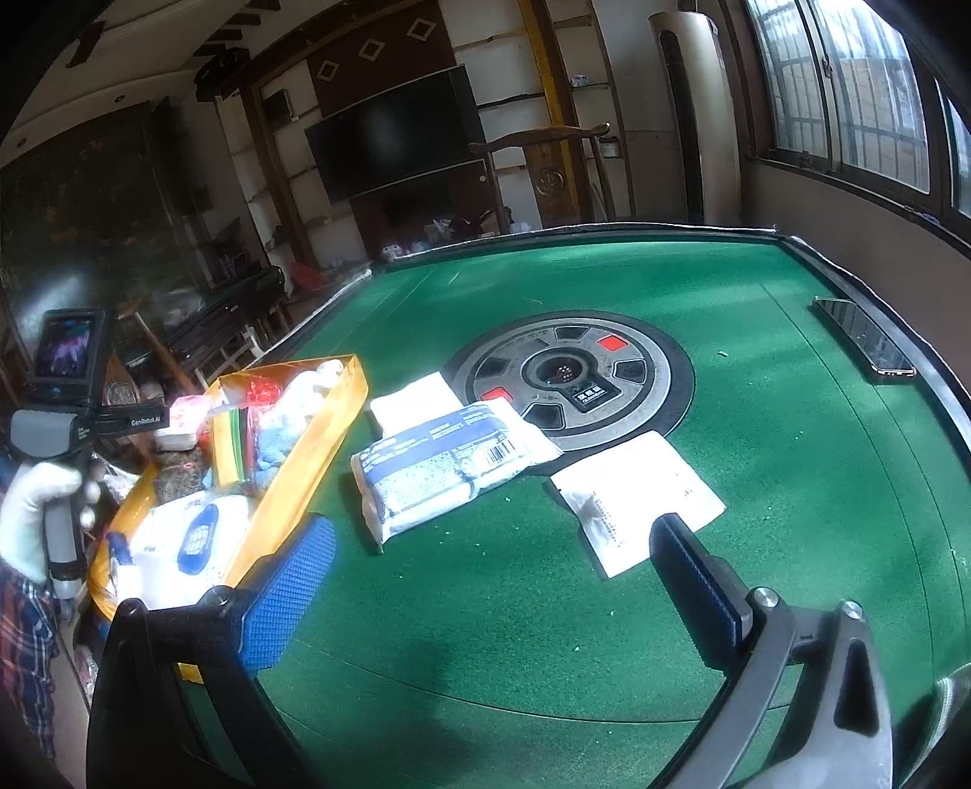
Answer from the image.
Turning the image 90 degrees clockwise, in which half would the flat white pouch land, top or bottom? bottom
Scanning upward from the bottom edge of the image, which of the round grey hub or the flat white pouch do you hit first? the flat white pouch
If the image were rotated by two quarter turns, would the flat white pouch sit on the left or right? left
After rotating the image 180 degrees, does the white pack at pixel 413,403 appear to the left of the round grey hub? no
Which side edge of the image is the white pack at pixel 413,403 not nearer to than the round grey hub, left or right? right
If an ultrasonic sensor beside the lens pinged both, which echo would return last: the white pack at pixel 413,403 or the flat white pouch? the white pack
